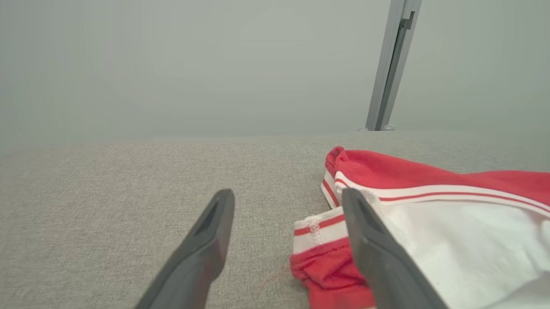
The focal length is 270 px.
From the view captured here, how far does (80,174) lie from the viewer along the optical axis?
0.286 metres

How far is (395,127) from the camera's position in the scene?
71.2cm

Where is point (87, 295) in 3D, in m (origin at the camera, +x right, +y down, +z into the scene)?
(-0.113, 0.085, 0.161)

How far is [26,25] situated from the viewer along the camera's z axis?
543 millimetres

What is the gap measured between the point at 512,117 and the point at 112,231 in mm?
941

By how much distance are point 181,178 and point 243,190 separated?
6.8 centimetres

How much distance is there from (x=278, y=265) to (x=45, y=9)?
65.4cm

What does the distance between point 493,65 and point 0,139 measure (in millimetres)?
1183

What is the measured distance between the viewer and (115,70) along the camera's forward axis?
1.953 ft

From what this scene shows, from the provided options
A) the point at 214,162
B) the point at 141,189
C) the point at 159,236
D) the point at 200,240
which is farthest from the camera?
the point at 214,162

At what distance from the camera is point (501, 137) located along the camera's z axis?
0.366 meters

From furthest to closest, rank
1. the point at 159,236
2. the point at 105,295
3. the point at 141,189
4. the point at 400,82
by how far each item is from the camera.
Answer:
the point at 400,82
the point at 141,189
the point at 159,236
the point at 105,295

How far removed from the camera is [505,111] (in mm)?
696

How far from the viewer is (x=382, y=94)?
2.169ft

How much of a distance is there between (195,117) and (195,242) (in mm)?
609

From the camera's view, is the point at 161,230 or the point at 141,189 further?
the point at 141,189

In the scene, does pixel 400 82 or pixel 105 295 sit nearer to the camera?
pixel 105 295

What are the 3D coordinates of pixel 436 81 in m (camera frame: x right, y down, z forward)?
(0.394, -0.181, 0.652)

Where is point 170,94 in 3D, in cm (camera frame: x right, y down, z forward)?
(-22.9, -13.0, 62.7)

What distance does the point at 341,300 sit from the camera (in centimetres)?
13.4

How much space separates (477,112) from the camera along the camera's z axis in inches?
27.37

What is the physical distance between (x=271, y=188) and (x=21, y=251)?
0.625 ft
